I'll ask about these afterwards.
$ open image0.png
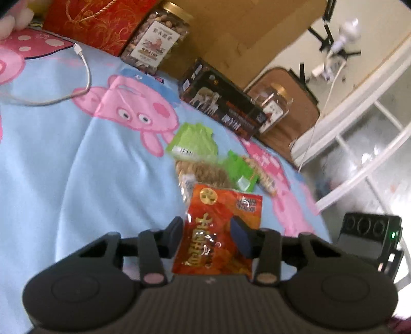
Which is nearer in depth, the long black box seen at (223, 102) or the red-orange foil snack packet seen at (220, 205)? red-orange foil snack packet
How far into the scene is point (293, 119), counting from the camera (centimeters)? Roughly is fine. 68
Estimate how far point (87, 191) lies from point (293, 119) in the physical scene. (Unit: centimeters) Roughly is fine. 73
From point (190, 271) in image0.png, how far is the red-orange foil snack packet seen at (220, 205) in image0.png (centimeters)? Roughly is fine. 6
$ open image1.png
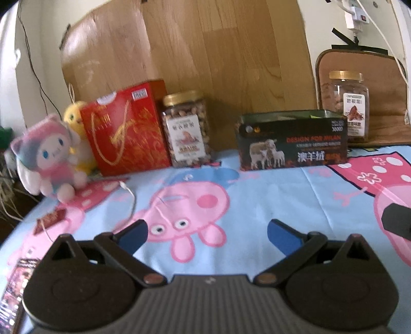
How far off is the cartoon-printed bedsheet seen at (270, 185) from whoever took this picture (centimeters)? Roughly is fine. 26
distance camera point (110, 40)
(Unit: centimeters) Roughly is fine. 39
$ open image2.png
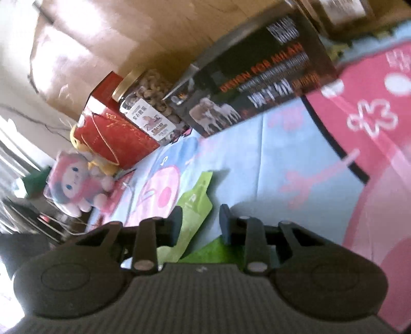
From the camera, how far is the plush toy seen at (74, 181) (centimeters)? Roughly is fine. 44
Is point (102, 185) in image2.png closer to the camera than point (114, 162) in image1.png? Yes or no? No.
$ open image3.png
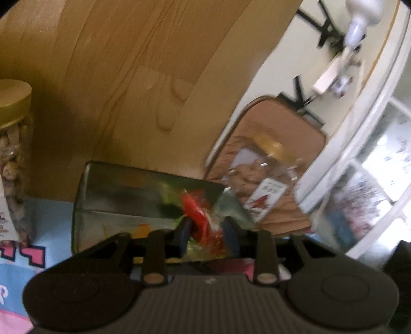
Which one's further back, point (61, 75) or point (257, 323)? point (61, 75)
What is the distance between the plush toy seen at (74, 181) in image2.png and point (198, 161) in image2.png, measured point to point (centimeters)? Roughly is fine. 40
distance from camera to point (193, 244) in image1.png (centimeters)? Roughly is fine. 19
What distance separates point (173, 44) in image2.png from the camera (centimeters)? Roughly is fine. 34
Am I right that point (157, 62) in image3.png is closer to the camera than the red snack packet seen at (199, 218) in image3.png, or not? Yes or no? No.
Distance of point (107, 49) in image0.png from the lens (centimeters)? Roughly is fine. 27
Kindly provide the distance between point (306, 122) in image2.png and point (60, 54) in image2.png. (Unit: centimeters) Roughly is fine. 61
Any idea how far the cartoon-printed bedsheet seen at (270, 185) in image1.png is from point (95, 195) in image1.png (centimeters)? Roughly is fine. 33
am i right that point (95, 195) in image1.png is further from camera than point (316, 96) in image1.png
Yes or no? No.
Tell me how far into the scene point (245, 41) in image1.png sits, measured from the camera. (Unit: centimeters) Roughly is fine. 37
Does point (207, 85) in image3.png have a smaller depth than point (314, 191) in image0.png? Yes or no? Yes.
